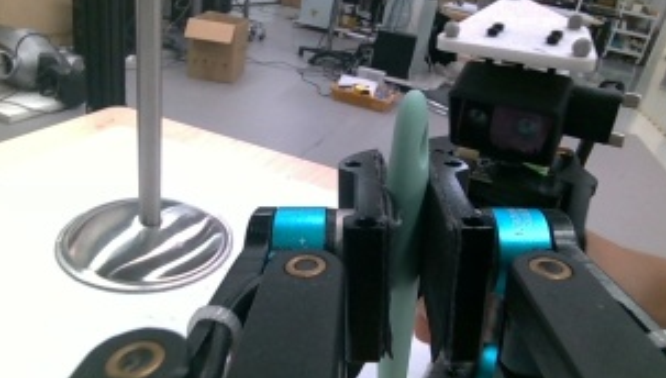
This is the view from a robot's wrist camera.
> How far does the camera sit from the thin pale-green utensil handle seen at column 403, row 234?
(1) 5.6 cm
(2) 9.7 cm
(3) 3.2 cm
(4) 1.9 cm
2
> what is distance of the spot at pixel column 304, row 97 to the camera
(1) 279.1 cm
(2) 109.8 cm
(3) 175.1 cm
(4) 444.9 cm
1
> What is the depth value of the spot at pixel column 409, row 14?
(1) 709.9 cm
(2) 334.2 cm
2
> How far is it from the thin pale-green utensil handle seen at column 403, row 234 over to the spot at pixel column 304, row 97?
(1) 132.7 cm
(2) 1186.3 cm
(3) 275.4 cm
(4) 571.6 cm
3
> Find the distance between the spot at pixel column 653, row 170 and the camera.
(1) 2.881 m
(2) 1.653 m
1
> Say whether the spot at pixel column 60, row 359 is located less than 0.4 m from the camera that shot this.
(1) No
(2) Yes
2
